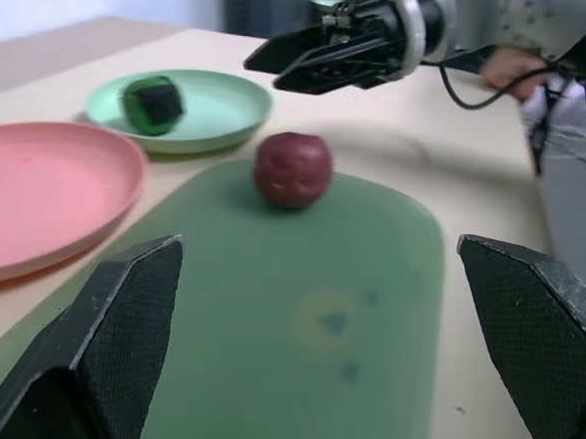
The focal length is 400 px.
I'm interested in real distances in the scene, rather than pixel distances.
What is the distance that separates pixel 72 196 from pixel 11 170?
2.77 inches

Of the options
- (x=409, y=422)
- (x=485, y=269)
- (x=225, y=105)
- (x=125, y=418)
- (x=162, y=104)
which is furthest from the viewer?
(x=225, y=105)

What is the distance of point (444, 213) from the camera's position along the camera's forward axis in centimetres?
32.2

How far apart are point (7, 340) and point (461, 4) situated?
37.2 centimetres

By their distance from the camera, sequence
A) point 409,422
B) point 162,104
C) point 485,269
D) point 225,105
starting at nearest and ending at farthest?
1. point 485,269
2. point 409,422
3. point 162,104
4. point 225,105

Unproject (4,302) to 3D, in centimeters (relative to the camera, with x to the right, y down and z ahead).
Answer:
(-16.4, 4.8, 22.2)

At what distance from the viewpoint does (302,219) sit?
11.76 inches

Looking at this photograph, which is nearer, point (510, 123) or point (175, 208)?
point (175, 208)

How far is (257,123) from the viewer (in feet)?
1.264

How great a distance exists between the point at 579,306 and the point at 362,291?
0.185m

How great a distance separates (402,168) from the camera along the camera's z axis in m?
0.377

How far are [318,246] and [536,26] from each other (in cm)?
23.7

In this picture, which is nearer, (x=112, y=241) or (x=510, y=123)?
(x=112, y=241)

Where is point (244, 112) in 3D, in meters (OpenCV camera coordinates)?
(-0.055, -0.123, 0.451)

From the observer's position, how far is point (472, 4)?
0.989 ft

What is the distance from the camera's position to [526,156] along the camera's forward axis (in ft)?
1.383

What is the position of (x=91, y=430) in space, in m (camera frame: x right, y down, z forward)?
(-0.031, 0.032, 0.060)

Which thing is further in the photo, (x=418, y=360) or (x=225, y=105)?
(x=225, y=105)

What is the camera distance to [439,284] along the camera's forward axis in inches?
10.11

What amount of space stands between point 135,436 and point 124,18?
946 millimetres

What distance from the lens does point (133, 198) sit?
10.88 inches

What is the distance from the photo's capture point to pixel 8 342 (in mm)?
201
